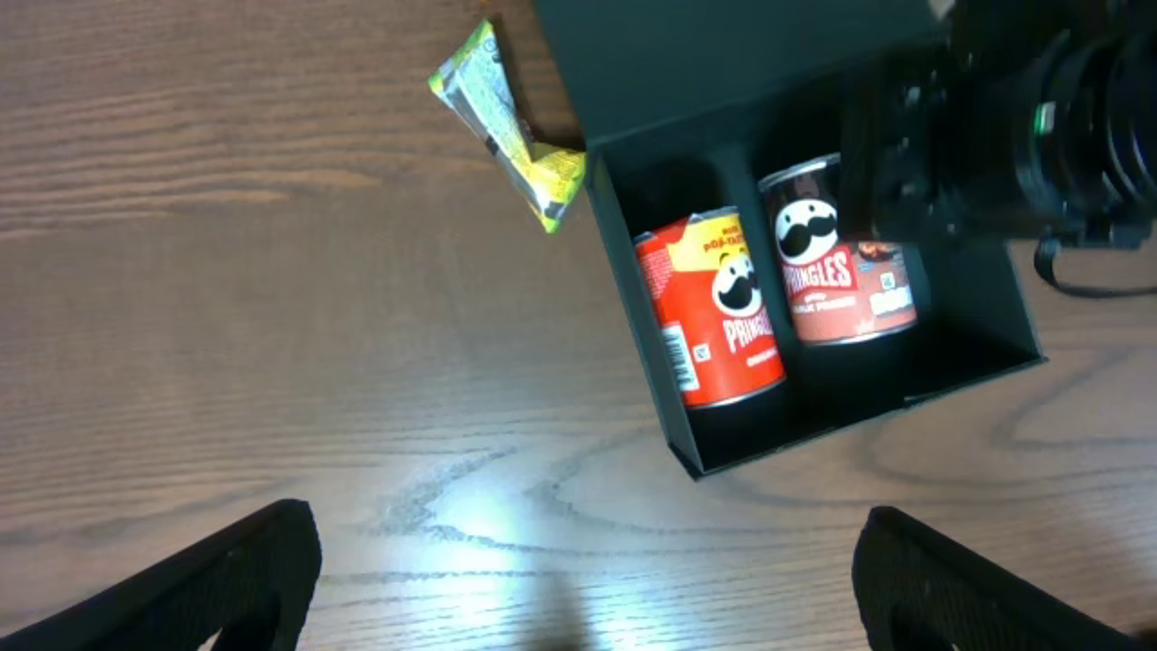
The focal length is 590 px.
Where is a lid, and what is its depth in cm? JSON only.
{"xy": [664, 60], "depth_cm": 31.5}
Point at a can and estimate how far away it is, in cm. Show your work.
Position in the image: (696, 264)
Edge pixels: (683, 219), (737, 399)
Apparent size = √((737 − 683)² + (399 − 219)²) = 188 px
True size ≈ 10.0 cm
Distance = focal length × true size / apparent size = 590 × 10.0 / 188 = 31.4 cm
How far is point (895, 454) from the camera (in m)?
0.387
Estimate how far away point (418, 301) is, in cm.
37.7
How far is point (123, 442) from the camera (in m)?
0.374
